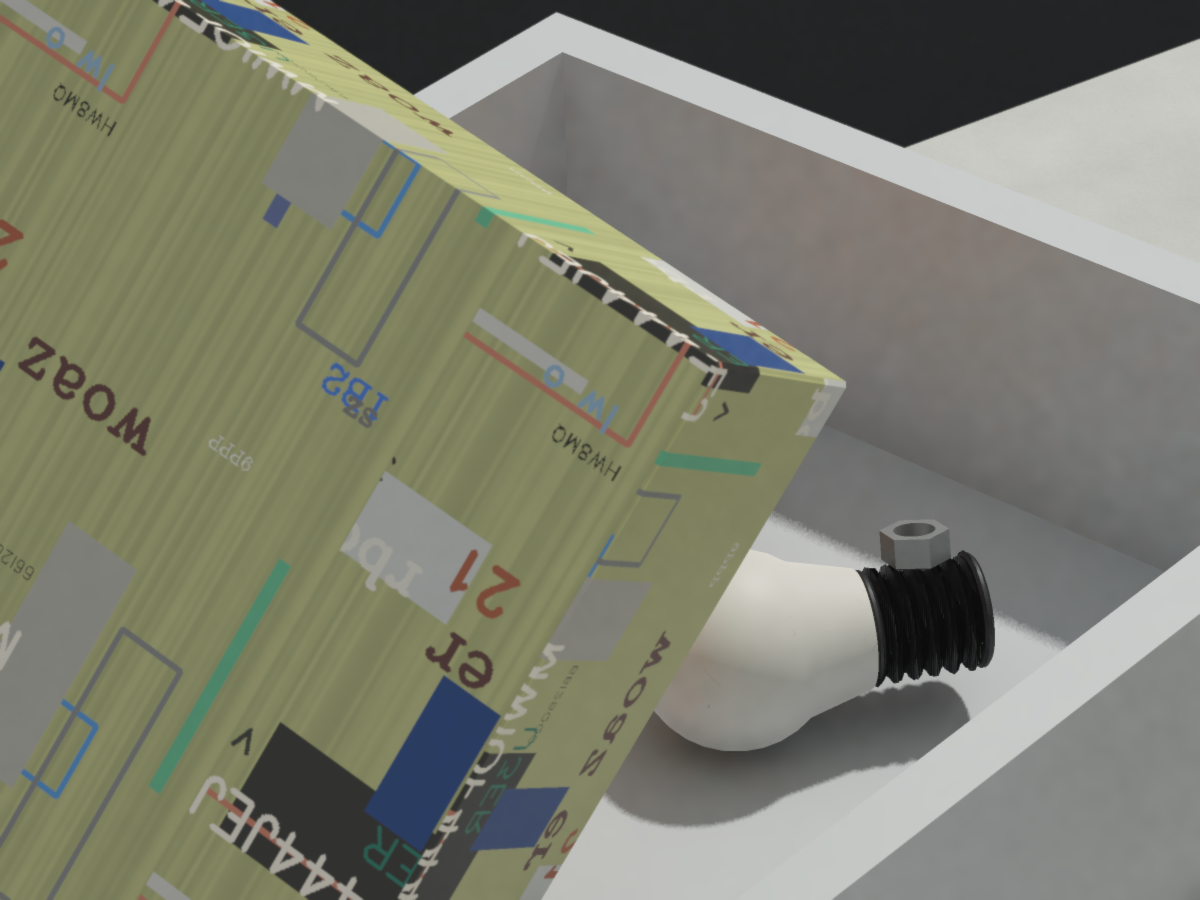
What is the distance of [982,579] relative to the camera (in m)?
1.12

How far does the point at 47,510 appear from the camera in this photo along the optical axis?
0.91 metres

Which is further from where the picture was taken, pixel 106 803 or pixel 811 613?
pixel 811 613

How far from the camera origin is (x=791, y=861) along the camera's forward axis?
3.204 ft

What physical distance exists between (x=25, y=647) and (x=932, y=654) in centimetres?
27.0

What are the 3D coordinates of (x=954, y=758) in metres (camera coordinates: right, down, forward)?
(0.067, 0.058, 1.002)

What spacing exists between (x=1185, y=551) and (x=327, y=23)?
44.4cm

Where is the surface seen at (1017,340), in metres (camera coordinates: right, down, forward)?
(0.092, -0.024, 1.177)

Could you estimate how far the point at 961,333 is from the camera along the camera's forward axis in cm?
118.8

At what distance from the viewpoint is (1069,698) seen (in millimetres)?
1017

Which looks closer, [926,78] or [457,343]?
[457,343]

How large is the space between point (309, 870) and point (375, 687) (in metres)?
0.03

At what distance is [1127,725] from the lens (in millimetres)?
1032

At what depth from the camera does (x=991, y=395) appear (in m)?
1.19

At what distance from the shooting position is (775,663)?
43.33 inches

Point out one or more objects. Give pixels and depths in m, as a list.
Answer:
- nut (915,544): 1.118 m

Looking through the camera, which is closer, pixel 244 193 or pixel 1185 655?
pixel 244 193
